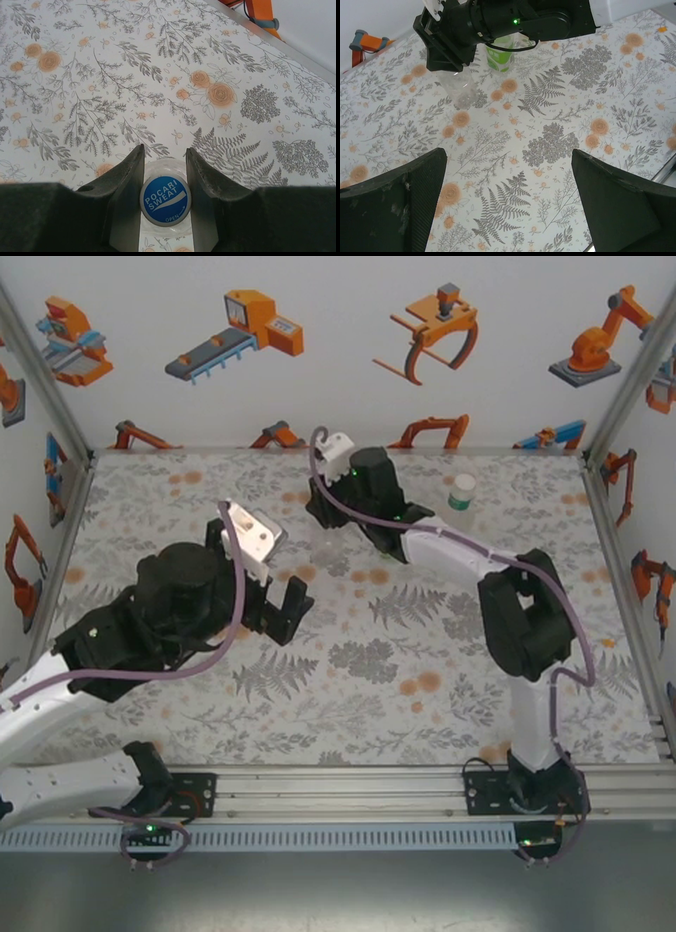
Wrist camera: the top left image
What's the distance from my viewpoint to the bottle cap seen at x=165, y=201 (inches)?
4.2 inches.
